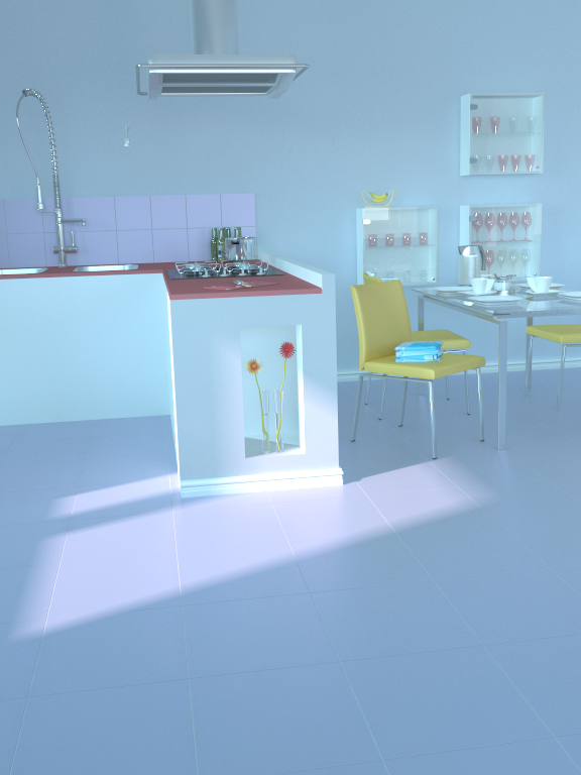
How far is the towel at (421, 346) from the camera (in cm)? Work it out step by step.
Endpoints: (395, 347), (441, 347)
Actual span ~ 20.3 cm
Span in pixels = 441 - 395 = 46 px
Focal length ~ 890 px
Distance = focal length * actual span / span in pixels = 890 * 20.3 / 46 = 392.8 cm
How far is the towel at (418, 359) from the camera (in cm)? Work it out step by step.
Endpoints: (396, 359), (440, 358)
Actual span ~ 19.5 cm
Span in pixels = sqrt((440 - 396)**2 + (359 - 358)**2) = 44 px
Distance = focal length * actual span / span in pixels = 890 * 19.5 / 44 = 394.4 cm
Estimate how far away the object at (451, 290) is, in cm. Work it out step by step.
Endpoints: (429, 289), (472, 290)
Actual span ~ 22.0 cm
Span in pixels = sqrt((472 - 429)**2 + (290 - 289)**2) = 43 px
Distance = focal length * actual span / span in pixels = 890 * 22.0 / 43 = 455.3 cm
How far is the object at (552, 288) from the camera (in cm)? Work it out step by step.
Endpoints: (512, 286), (565, 286)
Actual span ~ 27.3 cm
Span in pixels = 565 - 512 = 53 px
Distance = focal length * actual span / span in pixels = 890 * 27.3 / 53 = 458.4 cm
